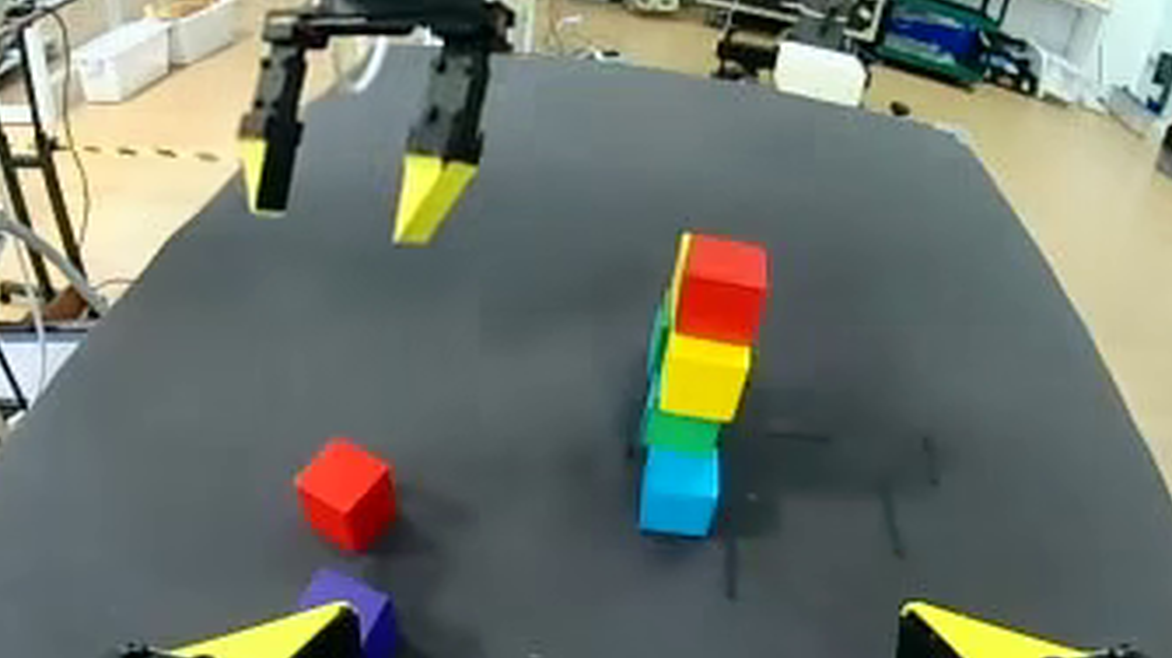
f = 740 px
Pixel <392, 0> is 18.8 cm above the table.
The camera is 26.7 cm above the table.
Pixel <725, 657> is 0.0 cm above the table.
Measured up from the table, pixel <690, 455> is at 3.1 cm.
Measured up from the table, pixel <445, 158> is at 13.7 cm.
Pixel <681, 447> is 3.3 cm above the table.
